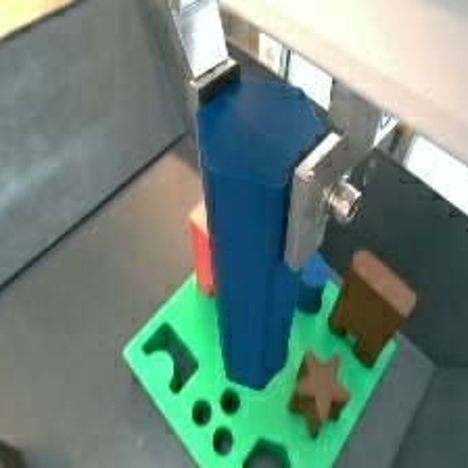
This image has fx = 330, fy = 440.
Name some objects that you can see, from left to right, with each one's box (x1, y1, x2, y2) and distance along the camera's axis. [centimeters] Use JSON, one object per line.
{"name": "red block", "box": [190, 201, 215, 297], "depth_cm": 32.6}
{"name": "blue cylinder", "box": [196, 79, 322, 391], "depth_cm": 11.9}
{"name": "brown star block", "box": [288, 351, 351, 437], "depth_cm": 30.9}
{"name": "blue cylinder", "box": [297, 251, 328, 313], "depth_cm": 36.9}
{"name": "brown star block", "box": [328, 251, 416, 368], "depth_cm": 31.2}

